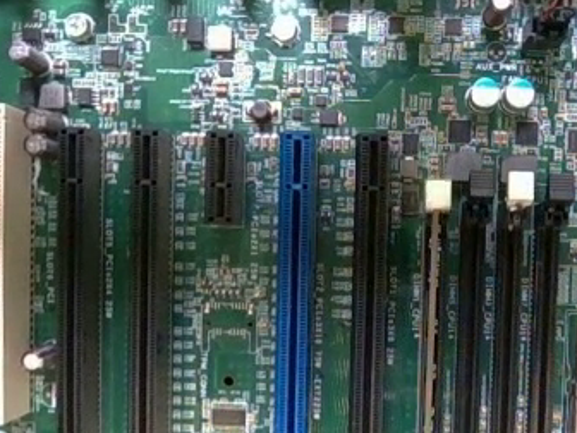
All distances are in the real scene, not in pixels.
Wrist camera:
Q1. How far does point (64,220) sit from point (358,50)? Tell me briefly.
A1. ~9.5cm

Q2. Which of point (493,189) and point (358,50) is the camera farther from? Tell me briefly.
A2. Probably point (358,50).

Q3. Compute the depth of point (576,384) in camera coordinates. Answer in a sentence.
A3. It's about 17.8cm away.

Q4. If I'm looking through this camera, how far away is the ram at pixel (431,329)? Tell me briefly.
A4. 18.5cm, roughly.

